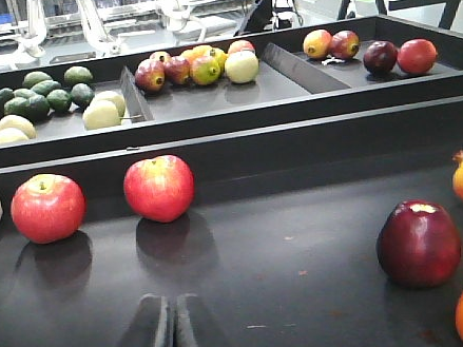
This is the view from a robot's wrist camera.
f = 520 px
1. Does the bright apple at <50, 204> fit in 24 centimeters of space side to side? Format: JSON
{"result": true}
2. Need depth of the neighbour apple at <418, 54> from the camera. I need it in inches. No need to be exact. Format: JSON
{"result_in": 46}
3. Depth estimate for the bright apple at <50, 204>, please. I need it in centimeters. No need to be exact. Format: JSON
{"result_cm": 69}
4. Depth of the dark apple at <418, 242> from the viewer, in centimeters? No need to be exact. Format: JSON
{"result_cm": 51}
